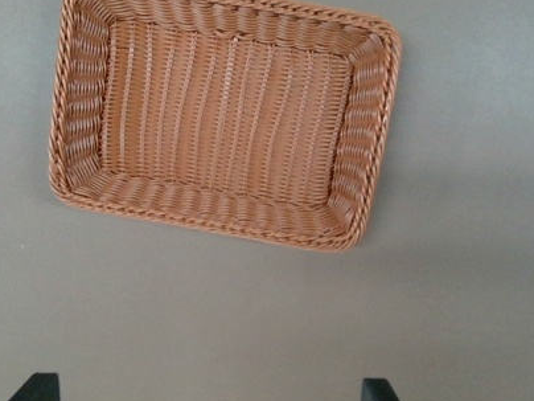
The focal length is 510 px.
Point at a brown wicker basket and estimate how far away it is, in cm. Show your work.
Pixel: (220, 110)
Opposite edges: (56, 80), (385, 140)
Size in the image = sqrt((385 - 56)^2 + (140 - 80)^2) = 334 px
True size: about 34.5 cm
Depth = focal length * true size / size in the image = 510 * 34.5 / 334 = 52.7 cm
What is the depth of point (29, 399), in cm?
13.3
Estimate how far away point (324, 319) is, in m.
0.631
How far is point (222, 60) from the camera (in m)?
0.572
